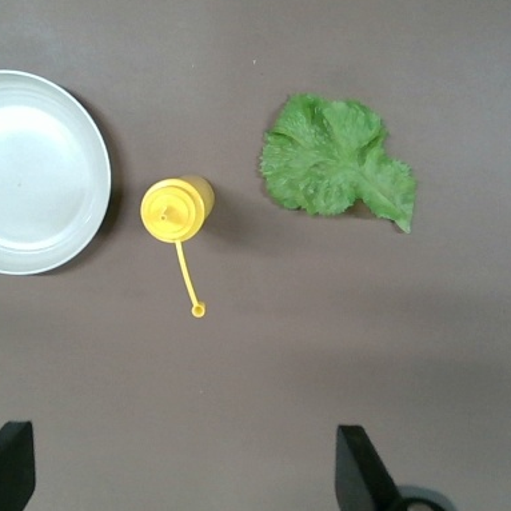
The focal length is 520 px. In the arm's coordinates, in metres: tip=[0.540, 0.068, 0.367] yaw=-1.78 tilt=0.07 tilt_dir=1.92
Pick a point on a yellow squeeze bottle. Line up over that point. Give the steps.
Yellow squeeze bottle: pixel (176, 206)
Spot straight below the gripper: (230, 252)
Gap right in the picture ~ -0.034 m
Gap up in the picture ~ 0.057 m
Picture right, in the arm's axes = (cos(yaw), sin(yaw)) = (cos(-1.78), sin(-1.78)) = (-0.208, -0.978)
Picture up, in the arm's axes = (-sin(yaw), cos(yaw)) = (0.978, -0.208)
Move = gap right * picture right + gap up * picture up = -0.034 * (-0.208, -0.978) + 0.057 * (0.978, -0.208) = (0.063, 0.021) m
Target = tip + move = (0.540, 0.068) + (0.063, 0.021) = (0.603, 0.089) m
Length of the move = sqrt(0.063**2 + 0.021**2) = 0.066 m
Lined up before the move (within 0.02 m)? 0.066 >= 0.02, so no
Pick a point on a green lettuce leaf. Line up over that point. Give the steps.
Green lettuce leaf: pixel (324, 160)
Spot straight below the gripper: (230, 252)
Gap right in the picture ~ 0.091 m
Gap up in the picture ~ 0.091 m
Picture right, in the arm's axes = (cos(yaw), sin(yaw)) = (cos(-1.78), sin(-1.78)) = (-0.208, -0.978)
Picture up, in the arm's axes = (-sin(yaw), cos(yaw)) = (0.978, -0.208)
Move = gap right * picture right + gap up * picture up = 0.091 * (-0.208, -0.978) + 0.091 * (0.978, -0.208) = (0.070, -0.108) m
Target = tip + move = (0.540, 0.068) + (0.070, -0.108) = (0.610, -0.040) m
Length of the move = sqrt(0.070**2 + (-0.108)**2) = 0.129 m
Lined up before the move (within 0.02 m)? 0.129 >= 0.02, so no
